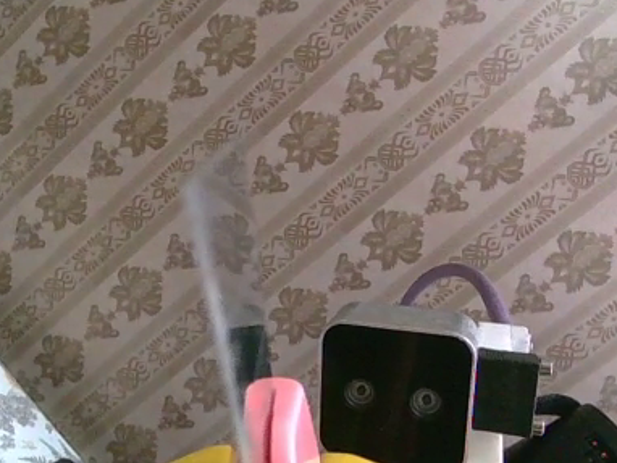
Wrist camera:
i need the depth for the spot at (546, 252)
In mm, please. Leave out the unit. 680
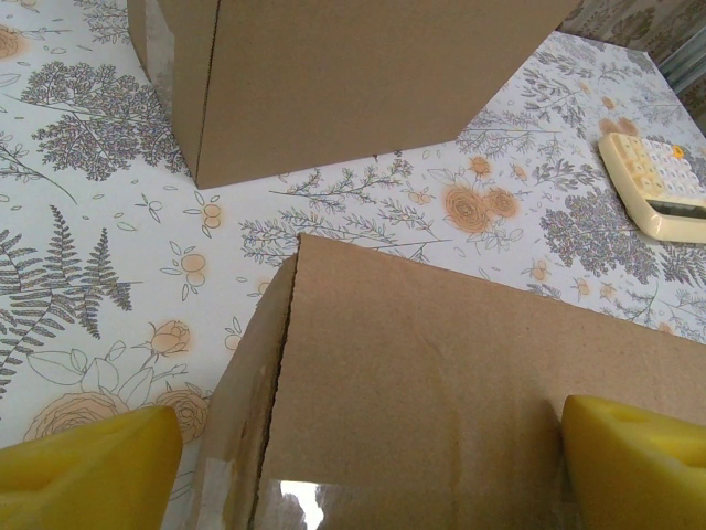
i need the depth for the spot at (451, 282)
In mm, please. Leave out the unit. 94
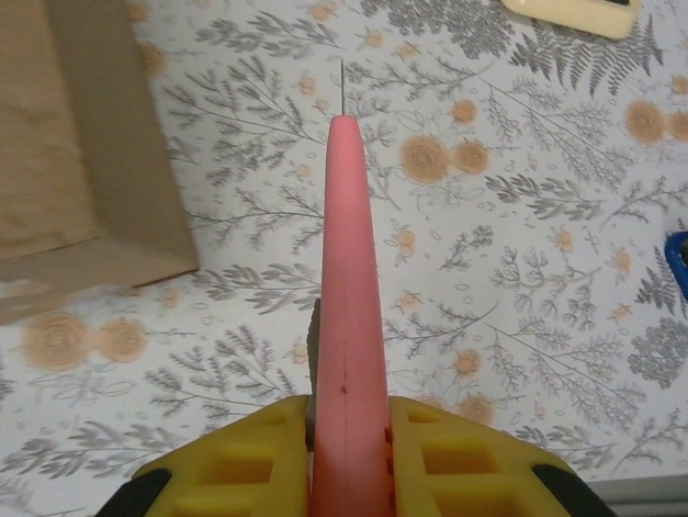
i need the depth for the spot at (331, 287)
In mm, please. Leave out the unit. 86
